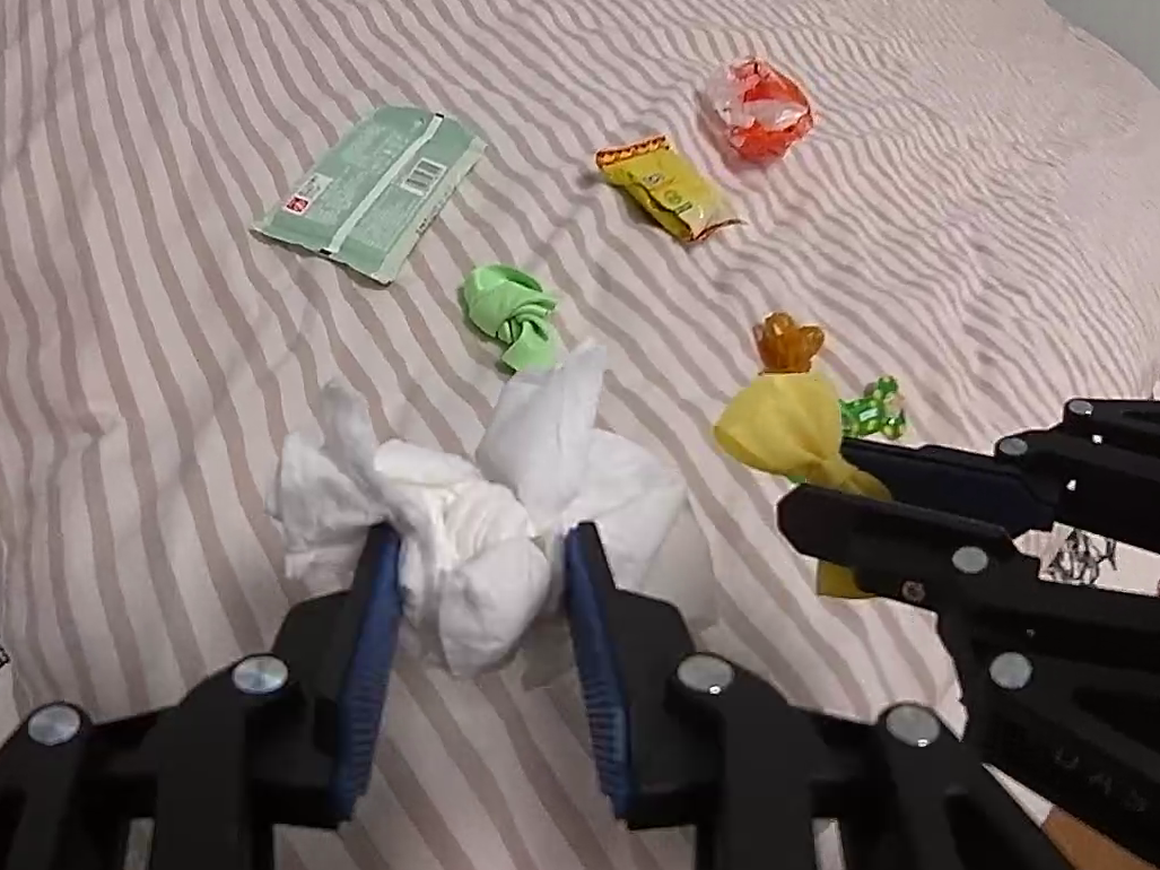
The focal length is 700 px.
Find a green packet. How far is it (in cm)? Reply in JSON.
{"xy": [367, 193], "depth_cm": 39.1}
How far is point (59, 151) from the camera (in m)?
0.353
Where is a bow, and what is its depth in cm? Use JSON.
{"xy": [774, 424], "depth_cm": 14.5}
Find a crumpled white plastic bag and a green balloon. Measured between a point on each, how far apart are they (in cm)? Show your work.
Crumpled white plastic bag: at (469, 509), depth: about 12.3 cm
Green balloon: at (509, 312), depth: about 34.3 cm
Offset in the image plane: about 5.6 cm
Depth offset = 34.3 - 12.3 = 22.0 cm
Total distance = sqrt(offset in the image plane^2 + depth offset^2) = sqrt(5.6^2 + 22.0^2) = 22.7 cm
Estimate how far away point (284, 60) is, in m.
0.464
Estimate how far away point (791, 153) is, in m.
0.502
